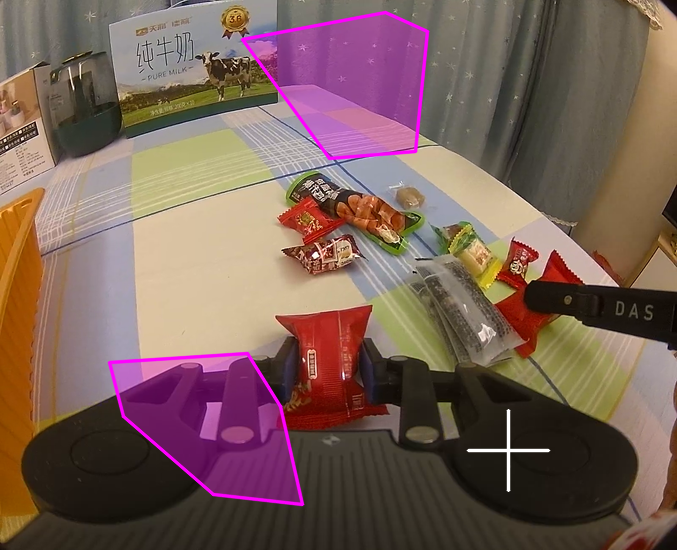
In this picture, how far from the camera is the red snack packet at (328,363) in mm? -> 132
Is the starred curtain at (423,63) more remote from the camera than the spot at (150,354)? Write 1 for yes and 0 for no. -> 1
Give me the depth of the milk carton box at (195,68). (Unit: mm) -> 398
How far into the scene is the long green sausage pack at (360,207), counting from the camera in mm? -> 241
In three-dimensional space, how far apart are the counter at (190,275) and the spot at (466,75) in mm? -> 1084
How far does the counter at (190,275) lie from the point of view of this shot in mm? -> 211
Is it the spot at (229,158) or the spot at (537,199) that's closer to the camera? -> spot at (229,158)
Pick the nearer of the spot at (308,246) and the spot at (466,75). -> spot at (308,246)
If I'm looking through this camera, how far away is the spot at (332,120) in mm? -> 439
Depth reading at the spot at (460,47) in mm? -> 796
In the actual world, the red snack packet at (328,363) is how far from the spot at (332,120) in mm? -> 403
